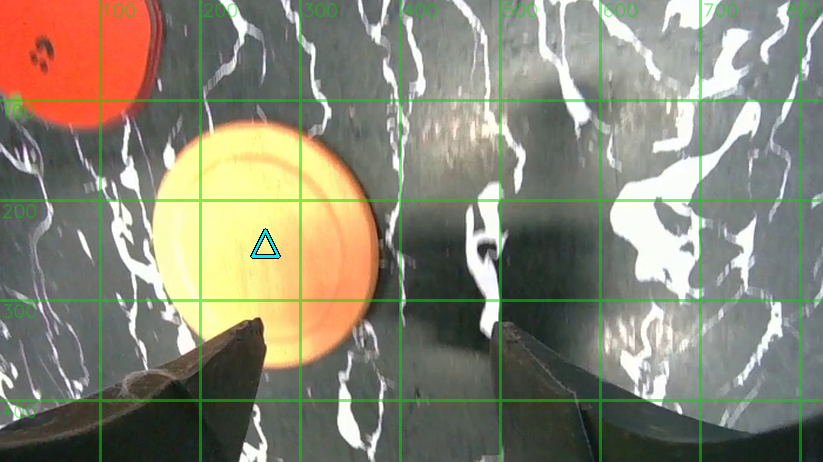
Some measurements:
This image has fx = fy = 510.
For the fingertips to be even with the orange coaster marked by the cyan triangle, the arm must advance 4.5 cm.
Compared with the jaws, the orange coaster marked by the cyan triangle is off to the left.
